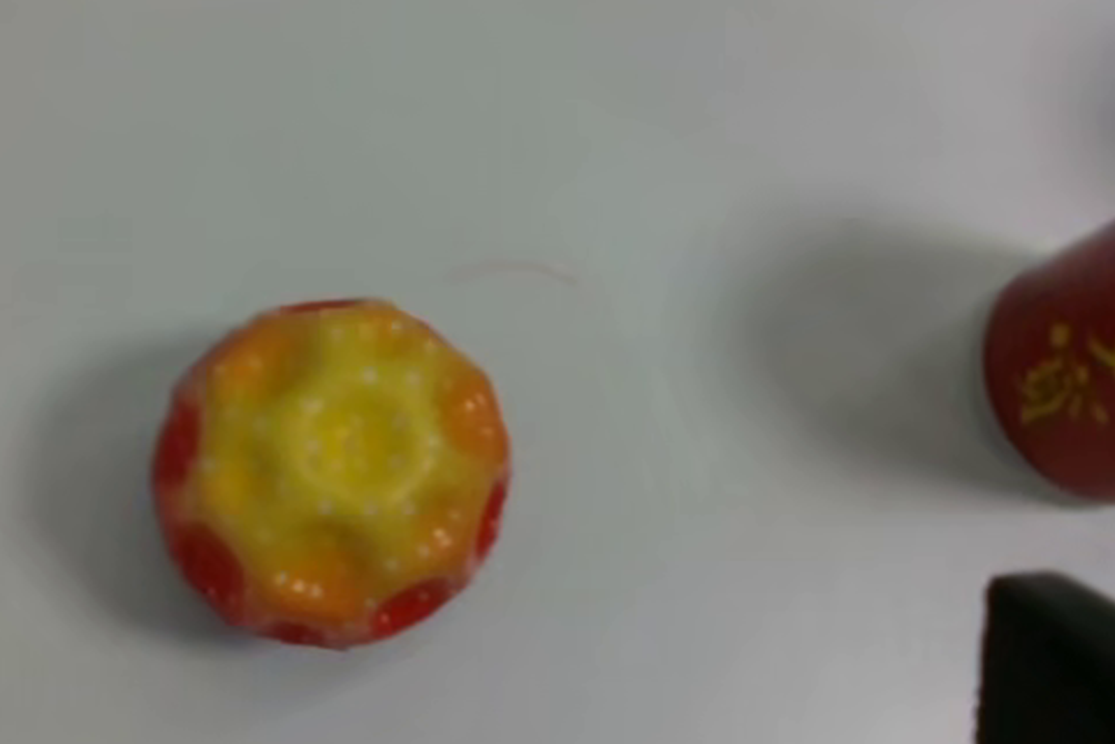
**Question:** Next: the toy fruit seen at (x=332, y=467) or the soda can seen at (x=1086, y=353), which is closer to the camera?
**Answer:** That would be the toy fruit.

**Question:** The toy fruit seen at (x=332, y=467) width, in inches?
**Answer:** Around 2.6 in across.

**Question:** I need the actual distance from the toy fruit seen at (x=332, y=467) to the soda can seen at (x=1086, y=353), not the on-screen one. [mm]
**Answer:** approx 170 mm

